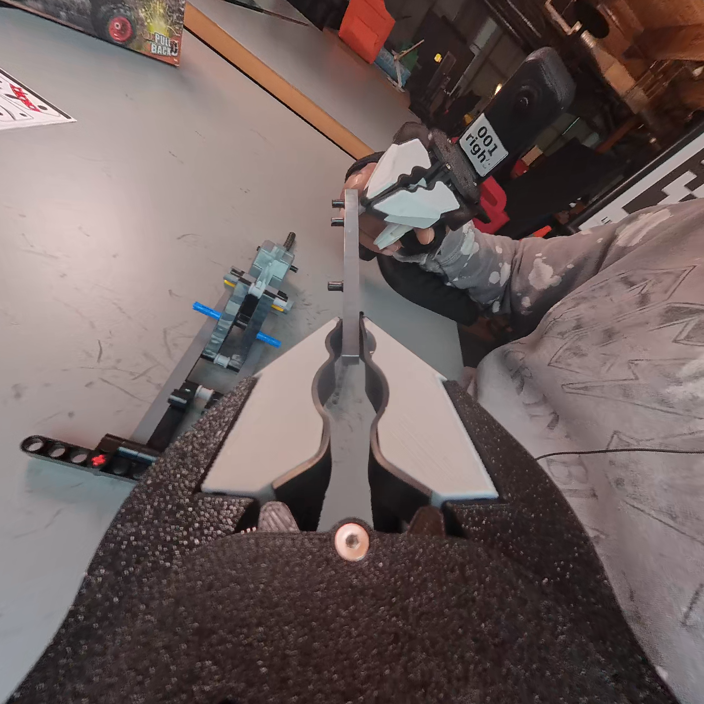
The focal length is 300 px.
- Give me the range from the camera to the partly built chassis @ (247, 308). Measure in mm.
- 196 mm.
- Between the partly built chassis @ (247, 308) and the surface at (281, 262), how far is it in mm?
- 41 mm.
- How far from the camera would you say the grey bench @ (133, 190) is in mm?
- 243 mm.
- Compare the surface at (652, 340) with the black holed beam @ (76, 455): which one is closer to the camera?
- The black holed beam @ (76, 455).
- need distance the grey bench @ (133, 190) to the black holed beam @ (76, 455)
Measure in mm.
- 219 mm.
- Distance of the surface at (598, 19) from the lens in mm?
- 3562 mm.
- Let me know the depth of the surface at (429, 63). Measure in mm.
- 3516 mm.
